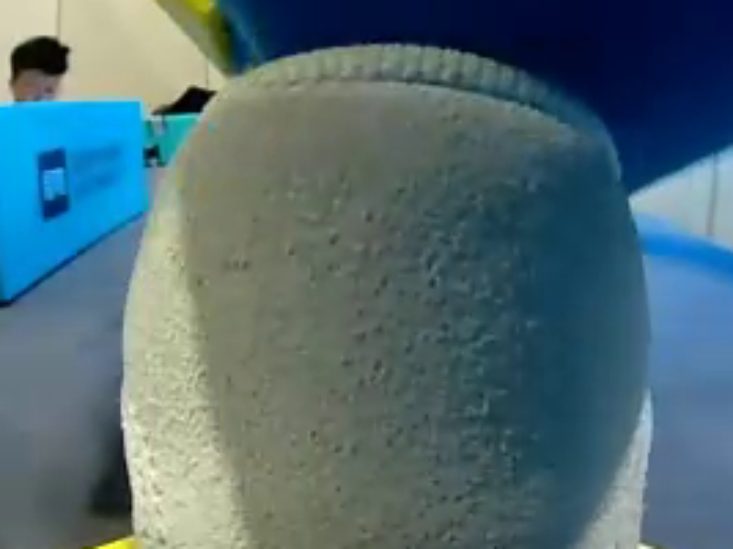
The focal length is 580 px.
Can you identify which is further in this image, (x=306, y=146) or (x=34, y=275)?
(x=34, y=275)

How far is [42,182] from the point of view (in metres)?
0.41

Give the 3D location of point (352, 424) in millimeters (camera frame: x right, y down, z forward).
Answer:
(-1, 13, 51)

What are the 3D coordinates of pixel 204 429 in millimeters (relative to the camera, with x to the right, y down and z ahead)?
(-16, 15, 54)

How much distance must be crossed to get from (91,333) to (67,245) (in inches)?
7.57

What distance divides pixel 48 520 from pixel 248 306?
15.9cm

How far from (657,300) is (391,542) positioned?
37.3cm

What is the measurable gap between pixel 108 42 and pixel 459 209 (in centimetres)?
277.6

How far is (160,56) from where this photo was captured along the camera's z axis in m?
2.31

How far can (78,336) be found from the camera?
0.30 metres

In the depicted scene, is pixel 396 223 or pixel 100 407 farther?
pixel 100 407

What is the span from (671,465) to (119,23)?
8.977ft

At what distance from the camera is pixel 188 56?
7.540ft

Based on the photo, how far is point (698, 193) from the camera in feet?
6.62

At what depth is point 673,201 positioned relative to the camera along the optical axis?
204.8cm

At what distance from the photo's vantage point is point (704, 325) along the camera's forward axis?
12.62 inches

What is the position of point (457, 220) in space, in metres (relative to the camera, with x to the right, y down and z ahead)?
(0.008, -0.005, 0.052)

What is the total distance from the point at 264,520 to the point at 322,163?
0.03m

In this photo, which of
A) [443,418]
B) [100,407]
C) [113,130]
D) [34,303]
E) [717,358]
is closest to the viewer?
[443,418]

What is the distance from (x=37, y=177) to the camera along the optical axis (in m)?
0.40

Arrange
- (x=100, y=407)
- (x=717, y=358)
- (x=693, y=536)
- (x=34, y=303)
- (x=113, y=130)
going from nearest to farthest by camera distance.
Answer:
(x=693, y=536) < (x=100, y=407) < (x=717, y=358) < (x=34, y=303) < (x=113, y=130)

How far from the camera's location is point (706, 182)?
6.548ft
